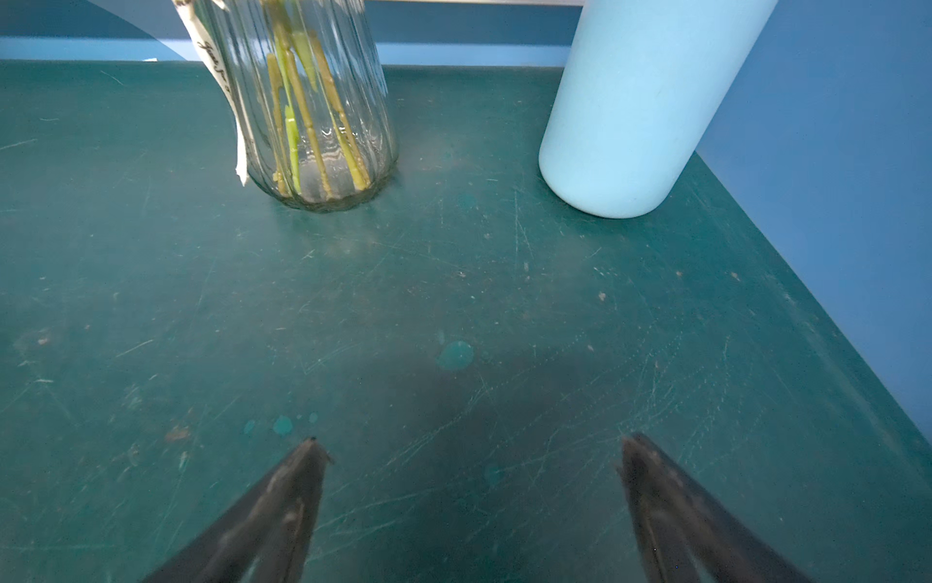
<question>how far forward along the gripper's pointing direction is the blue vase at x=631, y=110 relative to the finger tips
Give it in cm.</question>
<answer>15.1</answer>
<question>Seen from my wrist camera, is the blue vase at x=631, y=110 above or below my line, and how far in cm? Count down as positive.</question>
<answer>-8.4</answer>
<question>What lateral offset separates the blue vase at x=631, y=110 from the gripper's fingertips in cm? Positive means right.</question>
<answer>+9.2</answer>
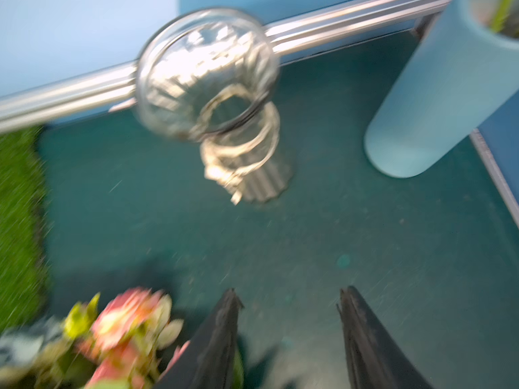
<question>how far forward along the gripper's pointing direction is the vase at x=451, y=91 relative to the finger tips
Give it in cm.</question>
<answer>12.2</answer>
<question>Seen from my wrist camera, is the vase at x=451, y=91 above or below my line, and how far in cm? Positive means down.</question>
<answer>-6.5</answer>
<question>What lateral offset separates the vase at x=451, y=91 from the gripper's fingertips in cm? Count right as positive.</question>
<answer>+12.3</answer>
